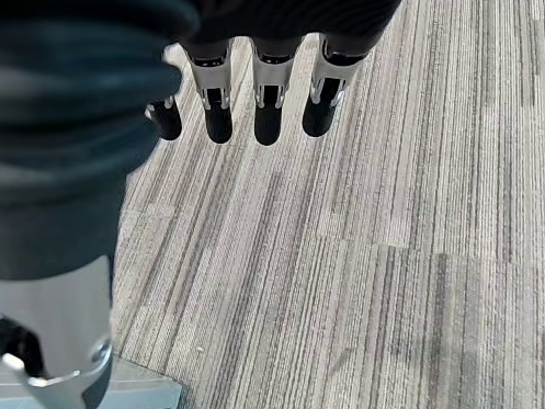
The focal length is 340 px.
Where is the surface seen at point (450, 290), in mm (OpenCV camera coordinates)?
(242, 118, 496)

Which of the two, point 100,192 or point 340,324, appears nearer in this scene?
point 100,192

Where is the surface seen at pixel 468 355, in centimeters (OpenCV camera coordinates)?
(24.9, 19.4, 46.0)

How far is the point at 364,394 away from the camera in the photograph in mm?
461

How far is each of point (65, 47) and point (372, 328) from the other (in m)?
0.517

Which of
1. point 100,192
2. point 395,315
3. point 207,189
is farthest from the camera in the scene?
point 207,189

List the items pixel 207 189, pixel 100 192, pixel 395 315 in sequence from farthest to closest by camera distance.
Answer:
pixel 207 189 → pixel 395 315 → pixel 100 192

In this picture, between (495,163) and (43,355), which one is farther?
(495,163)

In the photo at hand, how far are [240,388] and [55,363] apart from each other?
486 millimetres

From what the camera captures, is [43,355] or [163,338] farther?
[163,338]

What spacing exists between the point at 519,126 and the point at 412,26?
278 millimetres

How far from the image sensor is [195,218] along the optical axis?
0.635m

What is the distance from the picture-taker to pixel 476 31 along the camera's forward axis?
668mm

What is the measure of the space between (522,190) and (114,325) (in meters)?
0.677

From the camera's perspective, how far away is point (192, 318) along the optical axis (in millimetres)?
554

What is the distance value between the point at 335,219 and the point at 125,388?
1.255 ft

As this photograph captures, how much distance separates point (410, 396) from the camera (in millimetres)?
452

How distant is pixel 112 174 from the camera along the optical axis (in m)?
0.057

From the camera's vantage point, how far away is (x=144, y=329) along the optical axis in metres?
0.566

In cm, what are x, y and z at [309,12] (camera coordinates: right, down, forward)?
(0.8, -4.3, 8.1)

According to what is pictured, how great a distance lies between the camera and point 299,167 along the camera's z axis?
2.066 feet

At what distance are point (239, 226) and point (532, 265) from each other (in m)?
0.419

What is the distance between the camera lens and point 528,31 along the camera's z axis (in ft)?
2.107
